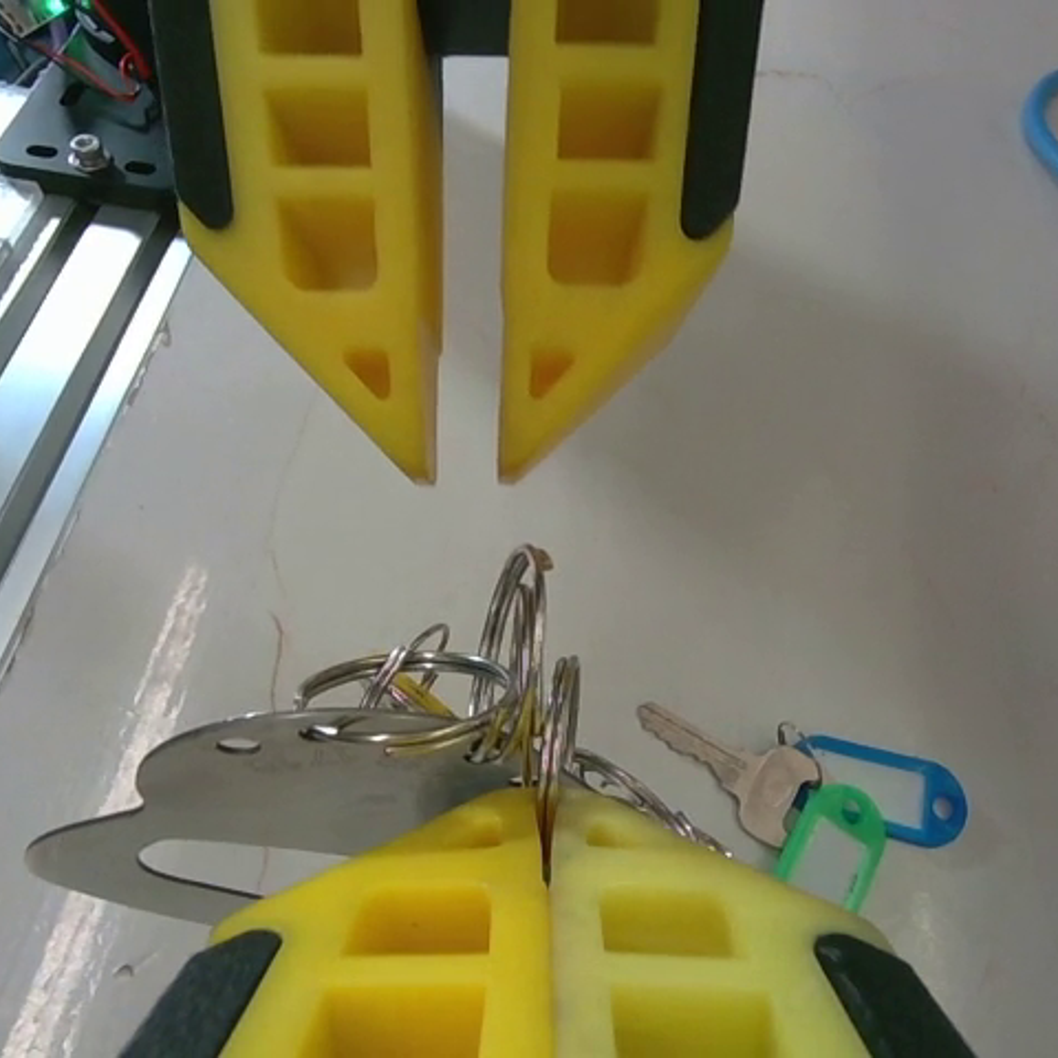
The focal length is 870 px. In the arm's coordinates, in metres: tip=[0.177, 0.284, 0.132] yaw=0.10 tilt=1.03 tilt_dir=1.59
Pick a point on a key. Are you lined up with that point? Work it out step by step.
Key: at (697, 752)
Where the gripper would land if lowered straight down: (470, 954)
Gap right in the picture: about 0.057 m
Gap up in the picture: about 0.049 m
Picture right, in the arm's axes = (cos(yaw), sin(yaw)) = (cos(0.10), sin(0.10)) = (0.995, 0.100)
Picture up, in the arm's axes = (-sin(yaw), cos(yaw)) = (-0.100, 0.995)
Move = gap right * picture right + gap up * picture up = 0.057 * (0.995, 0.100) + 0.049 * (-0.100, 0.995) = (0.052, 0.054) m
Goal = tip + move = (0.177, 0.284) + (0.052, 0.054) = (0.229, 0.338) m
Length of the move = sqrt(0.052^2 + 0.054^2) = 0.075 m
Lined up (within 0.02 m)? 0.075 >= 0.02, so no
